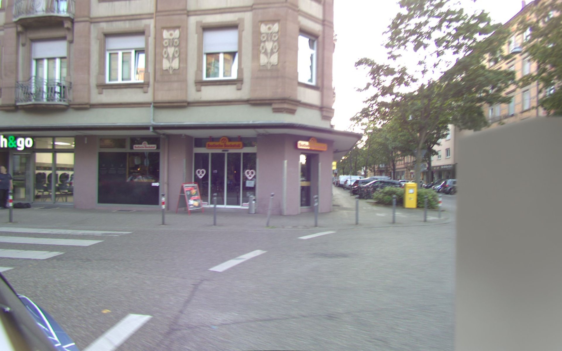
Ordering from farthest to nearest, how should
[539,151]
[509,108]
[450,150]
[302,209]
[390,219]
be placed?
[450,150] → [509,108] → [539,151] → [302,209] → [390,219]

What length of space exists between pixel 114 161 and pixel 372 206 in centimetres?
1226

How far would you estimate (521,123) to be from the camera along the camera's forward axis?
30.3 meters

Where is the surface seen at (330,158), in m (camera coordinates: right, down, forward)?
(2.24, -0.65, 12.16)

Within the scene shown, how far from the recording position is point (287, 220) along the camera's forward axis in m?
9.57

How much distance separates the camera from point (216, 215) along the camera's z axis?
10316mm

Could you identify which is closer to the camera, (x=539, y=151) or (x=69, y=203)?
(x=69, y=203)

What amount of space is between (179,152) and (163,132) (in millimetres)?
924

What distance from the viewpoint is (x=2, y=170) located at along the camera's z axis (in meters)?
11.8

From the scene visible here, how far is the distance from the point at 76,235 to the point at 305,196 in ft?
26.2

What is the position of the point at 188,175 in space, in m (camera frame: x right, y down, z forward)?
(-3.53, 0.05, 11.72)

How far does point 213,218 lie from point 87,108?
7427 millimetres

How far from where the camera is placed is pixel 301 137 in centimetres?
1126

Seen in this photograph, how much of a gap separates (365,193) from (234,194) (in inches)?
498

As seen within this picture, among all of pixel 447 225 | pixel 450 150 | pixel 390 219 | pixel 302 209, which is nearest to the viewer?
pixel 447 225

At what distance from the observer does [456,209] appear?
51.1 ft

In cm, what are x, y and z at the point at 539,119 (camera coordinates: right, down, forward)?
(2483, -508, 2765)

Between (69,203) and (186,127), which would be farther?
(69,203)

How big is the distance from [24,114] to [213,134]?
8.63 meters

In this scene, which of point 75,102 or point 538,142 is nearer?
point 75,102

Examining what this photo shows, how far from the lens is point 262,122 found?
11008 mm

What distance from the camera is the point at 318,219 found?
32.9ft

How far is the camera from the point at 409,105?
14.1 meters
